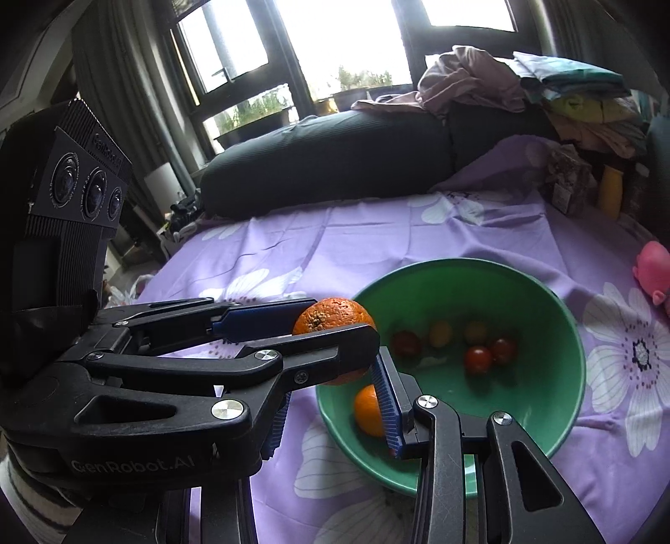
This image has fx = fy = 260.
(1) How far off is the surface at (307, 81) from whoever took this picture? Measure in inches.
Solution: 38.0 in from the camera.
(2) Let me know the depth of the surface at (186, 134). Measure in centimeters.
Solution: About 108.3 cm from the camera.
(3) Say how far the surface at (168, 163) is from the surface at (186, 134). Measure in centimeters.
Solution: Roughly 23.0 cm.
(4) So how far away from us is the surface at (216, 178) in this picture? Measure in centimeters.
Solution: It's 69.1 cm away.
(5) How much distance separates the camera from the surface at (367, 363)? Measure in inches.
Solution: 3.9 in.
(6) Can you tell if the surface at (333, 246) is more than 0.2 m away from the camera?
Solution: yes
